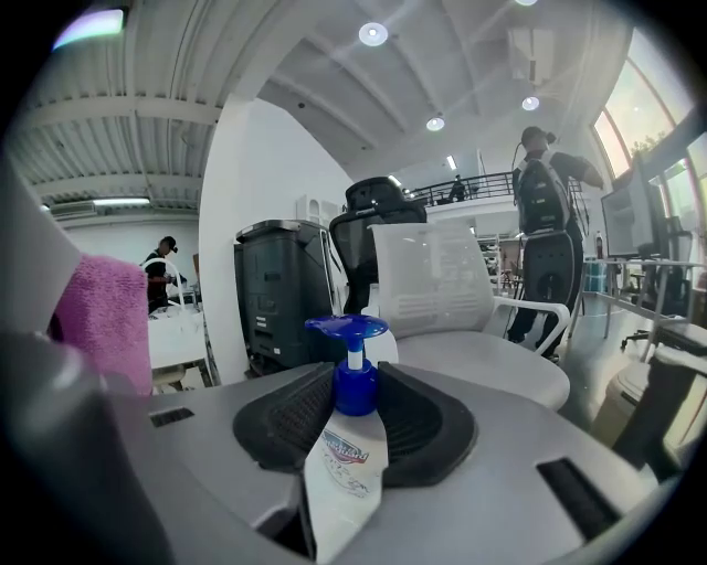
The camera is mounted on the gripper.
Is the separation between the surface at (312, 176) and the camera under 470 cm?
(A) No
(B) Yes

B

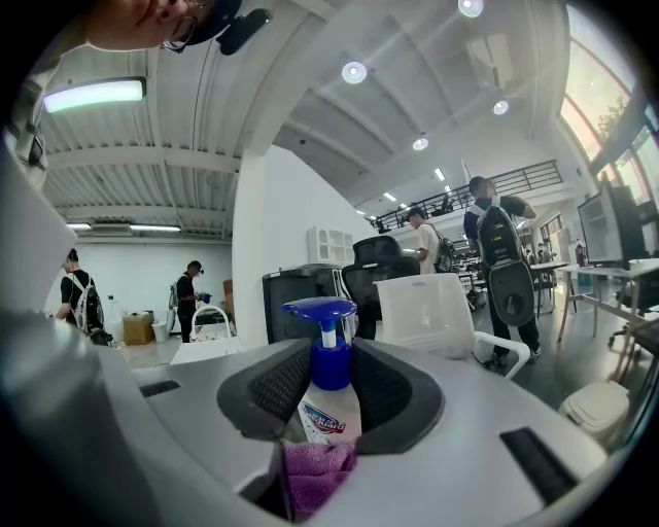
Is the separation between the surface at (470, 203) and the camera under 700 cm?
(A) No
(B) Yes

B

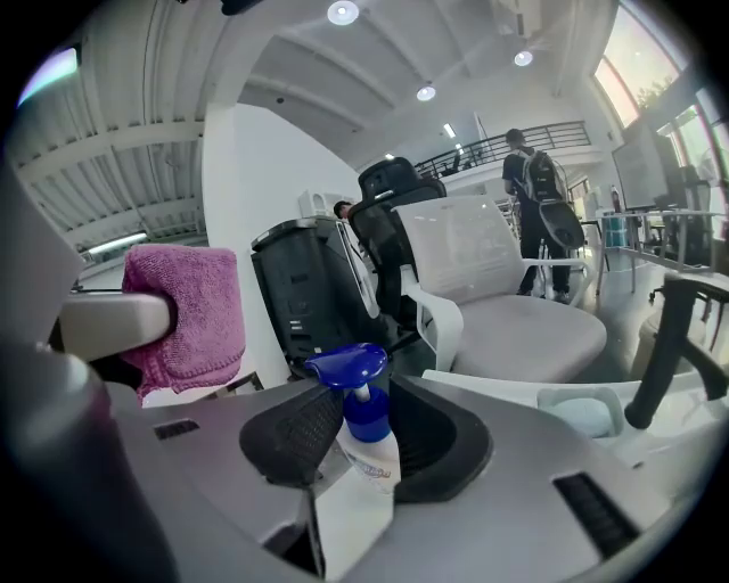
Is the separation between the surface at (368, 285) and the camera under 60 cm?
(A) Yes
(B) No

B

